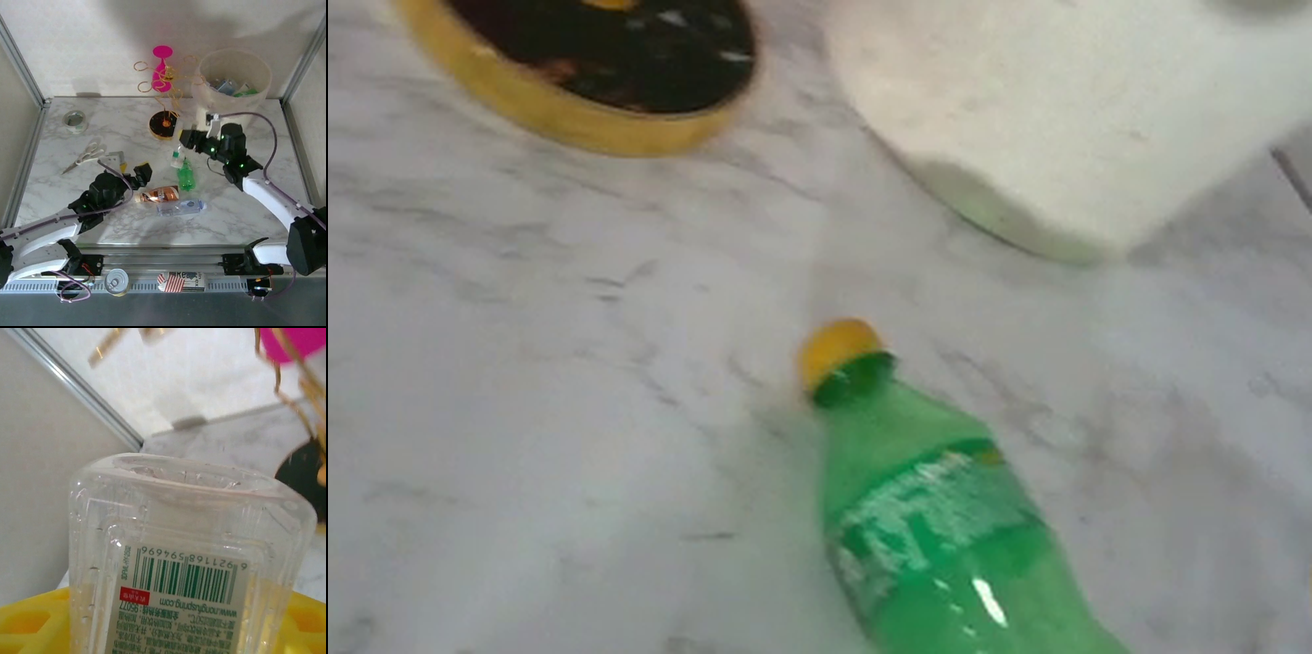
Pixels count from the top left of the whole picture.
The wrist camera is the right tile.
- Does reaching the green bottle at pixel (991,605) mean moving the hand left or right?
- Right
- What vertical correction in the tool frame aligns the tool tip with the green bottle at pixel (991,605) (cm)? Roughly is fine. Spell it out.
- Sixteen centimetres down
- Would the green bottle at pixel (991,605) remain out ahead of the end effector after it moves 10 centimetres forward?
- Yes
